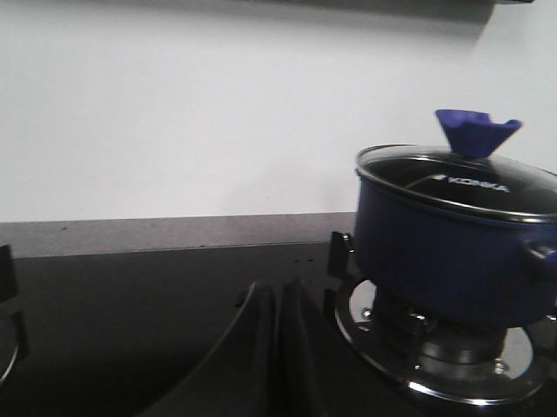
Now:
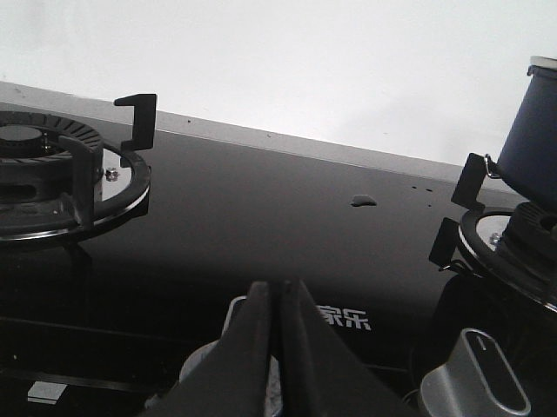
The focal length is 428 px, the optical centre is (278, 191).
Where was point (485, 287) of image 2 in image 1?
hidden
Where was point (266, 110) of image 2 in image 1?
[147, 199]
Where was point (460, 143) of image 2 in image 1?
[339, 193]
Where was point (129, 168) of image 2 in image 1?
out of view
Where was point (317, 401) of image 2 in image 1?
on the gripper
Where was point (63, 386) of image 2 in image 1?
out of view
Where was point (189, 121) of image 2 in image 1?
[65, 227]
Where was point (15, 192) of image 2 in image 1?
out of view
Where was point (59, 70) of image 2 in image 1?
out of view
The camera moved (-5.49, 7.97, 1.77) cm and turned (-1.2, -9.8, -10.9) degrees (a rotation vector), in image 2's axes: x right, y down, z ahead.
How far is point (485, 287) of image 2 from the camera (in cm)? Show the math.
In image 1: hidden, so can't triangulate
Depth ≈ 29.6 cm
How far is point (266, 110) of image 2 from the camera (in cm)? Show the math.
In image 1: (147, 199)
Lens distortion: small
Without the rotation = (147, 199) rotated by (1.2, 9.8, 10.9) degrees = (225, 173)
Shift in y = 173 - 110 = 63 px
Pixels from centre = 173 - 191 = -18 px
Depth = (focal length · move down - pixels from centre · move ahead) / shift = (428 · 7.97 - (-18) · 1.77) / 63 = (3411.16 - (-31.86)) / 63 = 3443.02 / 63 = 54.7 cm
